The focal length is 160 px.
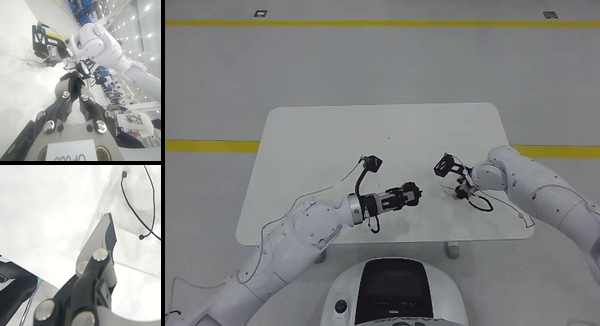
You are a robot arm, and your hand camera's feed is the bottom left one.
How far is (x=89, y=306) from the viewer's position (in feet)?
0.238

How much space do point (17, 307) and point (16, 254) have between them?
2.847 ft

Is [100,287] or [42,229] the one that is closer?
[100,287]

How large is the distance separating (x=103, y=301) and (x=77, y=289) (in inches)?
0.51

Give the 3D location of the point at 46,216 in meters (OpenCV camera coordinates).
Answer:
(-0.031, -0.030, 0.181)

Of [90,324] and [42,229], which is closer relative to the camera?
[90,324]

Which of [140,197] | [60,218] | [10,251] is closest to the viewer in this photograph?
[140,197]

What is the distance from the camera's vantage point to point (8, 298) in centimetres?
99.0

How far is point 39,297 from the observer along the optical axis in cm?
160.8

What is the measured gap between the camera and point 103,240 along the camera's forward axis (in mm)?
100

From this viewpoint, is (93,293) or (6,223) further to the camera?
(6,223)

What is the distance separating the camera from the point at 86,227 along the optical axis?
17.4 centimetres

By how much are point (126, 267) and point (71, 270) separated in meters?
0.068

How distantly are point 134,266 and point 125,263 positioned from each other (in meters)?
0.013

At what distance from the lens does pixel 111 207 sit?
150mm

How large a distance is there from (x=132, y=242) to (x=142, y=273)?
50 millimetres

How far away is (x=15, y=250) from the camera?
8.85 inches

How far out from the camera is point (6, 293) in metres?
0.998

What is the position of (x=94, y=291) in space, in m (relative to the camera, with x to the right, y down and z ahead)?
(0.007, 0.020, 0.077)

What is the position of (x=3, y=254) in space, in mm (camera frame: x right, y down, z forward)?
(-79, 7, 235)

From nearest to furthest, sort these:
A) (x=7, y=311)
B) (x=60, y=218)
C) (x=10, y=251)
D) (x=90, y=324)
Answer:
1. (x=90, y=324)
2. (x=60, y=218)
3. (x=10, y=251)
4. (x=7, y=311)

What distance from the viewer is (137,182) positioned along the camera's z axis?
0.411ft

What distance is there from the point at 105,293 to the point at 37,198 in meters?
0.121
